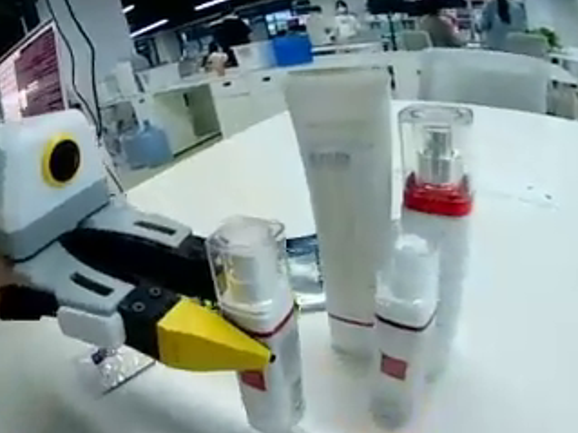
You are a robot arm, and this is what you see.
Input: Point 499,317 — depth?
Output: 26.8 cm
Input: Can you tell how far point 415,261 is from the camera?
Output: 16.2 cm
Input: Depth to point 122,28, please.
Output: 429.4 cm
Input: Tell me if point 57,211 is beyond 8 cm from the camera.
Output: Yes
